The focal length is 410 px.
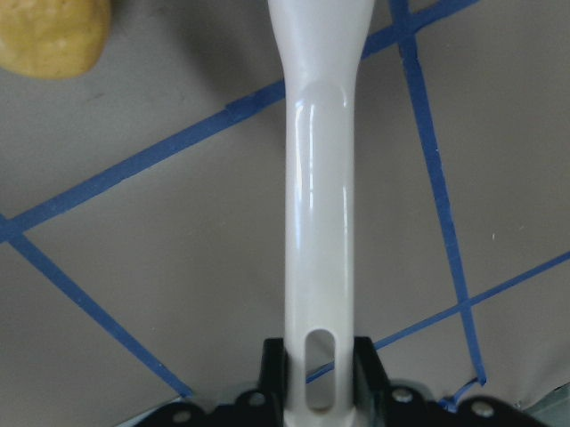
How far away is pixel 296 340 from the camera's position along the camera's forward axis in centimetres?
14.1

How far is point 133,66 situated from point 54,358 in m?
0.209

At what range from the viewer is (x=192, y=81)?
0.680 feet

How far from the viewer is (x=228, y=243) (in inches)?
10.44

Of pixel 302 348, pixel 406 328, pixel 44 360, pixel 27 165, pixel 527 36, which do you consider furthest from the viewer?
pixel 406 328

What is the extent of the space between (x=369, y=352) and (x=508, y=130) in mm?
196

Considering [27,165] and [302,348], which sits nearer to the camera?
[302,348]

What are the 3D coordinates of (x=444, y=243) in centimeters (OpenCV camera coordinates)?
(11.5, 2.4, 30.6)

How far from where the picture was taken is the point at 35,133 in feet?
0.664

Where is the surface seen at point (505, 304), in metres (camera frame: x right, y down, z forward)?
(0.193, 0.084, 0.368)

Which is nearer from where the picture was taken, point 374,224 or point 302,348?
point 302,348

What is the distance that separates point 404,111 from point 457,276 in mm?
157

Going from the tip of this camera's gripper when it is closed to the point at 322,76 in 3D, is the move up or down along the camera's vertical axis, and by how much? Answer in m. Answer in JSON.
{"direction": "up", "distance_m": 0.104}

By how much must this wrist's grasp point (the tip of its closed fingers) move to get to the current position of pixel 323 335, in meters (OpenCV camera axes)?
(0.001, -0.016, -0.016)

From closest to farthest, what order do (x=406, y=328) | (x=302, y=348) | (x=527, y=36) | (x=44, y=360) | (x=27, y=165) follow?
1. (x=302, y=348)
2. (x=27, y=165)
3. (x=527, y=36)
4. (x=44, y=360)
5. (x=406, y=328)

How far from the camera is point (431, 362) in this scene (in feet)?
1.276

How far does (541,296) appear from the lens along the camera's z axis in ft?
1.230

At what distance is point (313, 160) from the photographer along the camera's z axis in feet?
0.451

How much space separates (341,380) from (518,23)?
0.220 meters

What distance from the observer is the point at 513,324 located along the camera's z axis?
388 millimetres

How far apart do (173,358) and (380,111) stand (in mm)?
229

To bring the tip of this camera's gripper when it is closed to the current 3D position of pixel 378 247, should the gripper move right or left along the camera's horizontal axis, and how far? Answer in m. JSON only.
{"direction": "right", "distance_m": 0.052}

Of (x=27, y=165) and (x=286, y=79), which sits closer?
(x=286, y=79)

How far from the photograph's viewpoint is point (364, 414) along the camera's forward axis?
0.136 metres

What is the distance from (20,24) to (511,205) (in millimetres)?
308

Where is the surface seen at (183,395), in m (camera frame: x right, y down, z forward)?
(-0.086, 0.149, 0.332)

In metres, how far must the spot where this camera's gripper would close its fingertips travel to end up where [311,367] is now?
0.012
